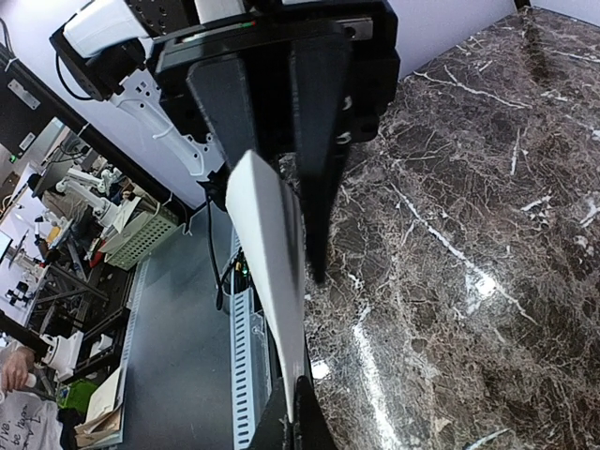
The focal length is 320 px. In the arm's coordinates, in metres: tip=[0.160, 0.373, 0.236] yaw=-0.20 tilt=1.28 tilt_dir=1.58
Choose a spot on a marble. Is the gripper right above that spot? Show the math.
Marble: at (453, 319)
Spot straight below the gripper: (436, 429)
Error right in the picture ≈ 0.038 m
Error up in the picture ≈ 0.103 m
Picture right, in the arm's axes = (cos(yaw), sin(yaw)) = (cos(-0.20), sin(-0.20)) = (0.980, -0.199)
Picture up, in the arm's axes = (-sin(yaw), cos(yaw)) = (0.199, 0.980)
Move = error right · picture right + error up · picture up = 0.038 · (0.980, -0.199) + 0.103 · (0.199, 0.980) = (0.058, 0.093) m
Goal = tip + move = (0.160, 0.373) + (0.058, 0.093) = (0.218, 0.466) m
Distance to move = √(0.058² + 0.093²) = 0.110 m
Lined up (within 0.02 m)? 0.110 ≥ 0.02, so no
